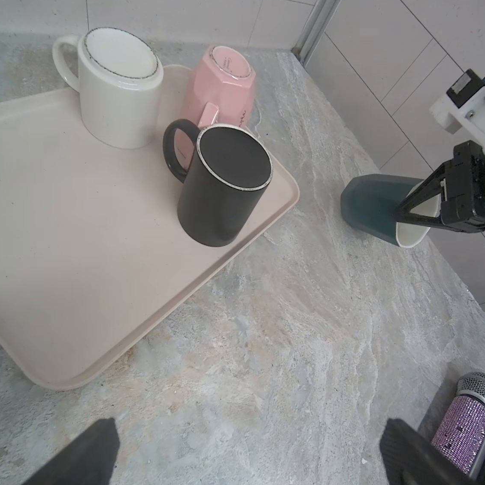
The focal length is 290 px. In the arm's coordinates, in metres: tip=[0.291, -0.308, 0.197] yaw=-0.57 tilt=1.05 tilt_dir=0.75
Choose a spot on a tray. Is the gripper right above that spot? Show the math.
Tray: at (7, 244)
Going straight down, the gripper lands at: (163, 438)
Offset right in the picture ≈ -0.157 m
Offset up in the picture ≈ 0.139 m
Picture right, in the arm's axes = (cos(yaw), sin(yaw)) = (cos(-0.57), sin(-0.57)) = (0.842, -0.540)
Picture up, in the arm's axes = (-sin(yaw), cos(yaw)) = (0.540, 0.842)
Move = offset right × picture right + offset up × picture up = -0.157 × (0.842, -0.540) + 0.139 × (0.540, 0.842) = (-0.057, 0.202) m
Target = tip + move = (0.291, -0.308) + (-0.057, 0.202) = (0.234, -0.106) m
Length of the move = √((-0.057)² + 0.202²) = 0.210 m
Lined up (within 0.02 m)? 0.210 ≥ 0.02, so no
